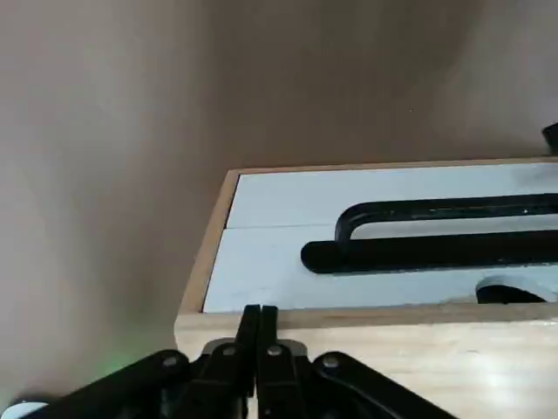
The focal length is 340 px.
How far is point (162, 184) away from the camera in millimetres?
344

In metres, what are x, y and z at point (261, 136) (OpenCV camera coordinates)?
(-0.018, -0.073, 0.320)

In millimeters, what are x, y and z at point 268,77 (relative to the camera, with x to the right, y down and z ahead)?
(-10, -119, 294)

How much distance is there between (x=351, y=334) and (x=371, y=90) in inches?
8.68

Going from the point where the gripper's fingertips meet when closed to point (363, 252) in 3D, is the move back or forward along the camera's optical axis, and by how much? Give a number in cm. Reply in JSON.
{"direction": "forward", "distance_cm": 4.2}

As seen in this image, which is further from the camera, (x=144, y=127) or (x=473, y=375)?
(x=144, y=127)

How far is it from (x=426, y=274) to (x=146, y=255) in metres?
0.31

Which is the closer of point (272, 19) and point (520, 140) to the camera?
point (272, 19)

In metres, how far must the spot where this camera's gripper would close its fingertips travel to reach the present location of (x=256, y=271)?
0.05

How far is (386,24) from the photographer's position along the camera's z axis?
0.27 meters

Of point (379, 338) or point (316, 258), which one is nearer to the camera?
point (379, 338)

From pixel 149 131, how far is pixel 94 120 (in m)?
0.05

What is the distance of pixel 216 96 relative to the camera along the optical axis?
0.30m

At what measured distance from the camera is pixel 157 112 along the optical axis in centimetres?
30.9

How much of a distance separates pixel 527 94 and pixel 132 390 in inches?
14.36

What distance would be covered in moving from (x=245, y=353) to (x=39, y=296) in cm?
42.3

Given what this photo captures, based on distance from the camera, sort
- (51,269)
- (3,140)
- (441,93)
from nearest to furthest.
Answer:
(441,93), (3,140), (51,269)

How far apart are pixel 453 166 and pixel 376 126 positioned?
8.1cm

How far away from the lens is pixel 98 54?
0.939 feet

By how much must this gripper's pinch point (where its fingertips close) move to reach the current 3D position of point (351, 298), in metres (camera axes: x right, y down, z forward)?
(0.046, -0.007, 0.022)

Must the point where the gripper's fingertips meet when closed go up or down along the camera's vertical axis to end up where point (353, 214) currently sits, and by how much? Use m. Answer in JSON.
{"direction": "up", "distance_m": 0.051}

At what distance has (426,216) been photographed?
0.19 meters

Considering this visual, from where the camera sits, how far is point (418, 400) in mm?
86

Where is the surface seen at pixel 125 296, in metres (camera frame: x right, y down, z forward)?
(-0.192, 0.101, 0.417)

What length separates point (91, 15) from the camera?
0.892 feet

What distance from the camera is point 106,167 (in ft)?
1.10

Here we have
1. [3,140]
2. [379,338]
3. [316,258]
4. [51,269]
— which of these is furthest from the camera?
[51,269]
